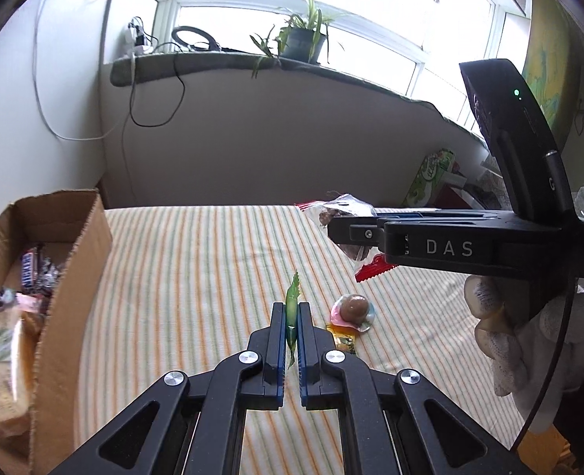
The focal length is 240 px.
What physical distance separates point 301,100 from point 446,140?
2.066ft

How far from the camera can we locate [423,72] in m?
1.23

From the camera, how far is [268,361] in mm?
73

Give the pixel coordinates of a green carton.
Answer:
(433, 175)

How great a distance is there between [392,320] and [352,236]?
125mm

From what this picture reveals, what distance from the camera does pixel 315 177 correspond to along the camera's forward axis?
751 mm

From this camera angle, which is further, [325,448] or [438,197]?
[438,197]

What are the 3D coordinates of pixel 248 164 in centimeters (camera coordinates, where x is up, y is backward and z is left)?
(20.9, -66.0, 12.2)

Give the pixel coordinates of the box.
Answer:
(72, 269)

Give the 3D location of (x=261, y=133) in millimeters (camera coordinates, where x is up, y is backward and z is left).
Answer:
(282, -612, 82)

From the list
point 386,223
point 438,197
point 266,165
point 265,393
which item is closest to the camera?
point 265,393

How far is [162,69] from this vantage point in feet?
1.38

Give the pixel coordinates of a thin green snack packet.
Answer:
[292,301]

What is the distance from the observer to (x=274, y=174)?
2.307ft

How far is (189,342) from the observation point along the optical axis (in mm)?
162

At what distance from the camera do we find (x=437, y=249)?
0.08 meters

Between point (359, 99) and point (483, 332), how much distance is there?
0.69m

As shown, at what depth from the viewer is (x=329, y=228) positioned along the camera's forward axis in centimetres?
16.7

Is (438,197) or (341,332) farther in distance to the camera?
(438,197)

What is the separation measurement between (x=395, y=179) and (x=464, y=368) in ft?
2.63
